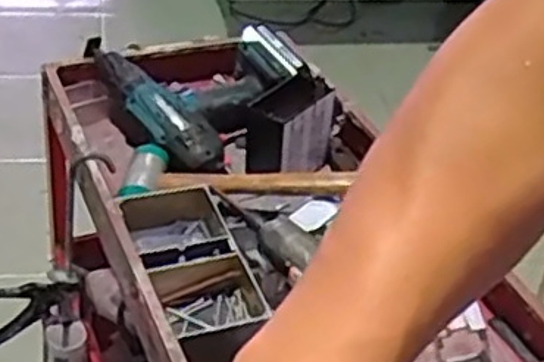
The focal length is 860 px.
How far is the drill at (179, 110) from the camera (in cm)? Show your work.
Endpoints: (100, 76), (316, 76)
Real span ≈ 27.8 cm
Span in the image = 316 - 100 = 216 px
Depth = focal length * real span / span in the image = 860 * 27.8 / 216 = 110.7 cm
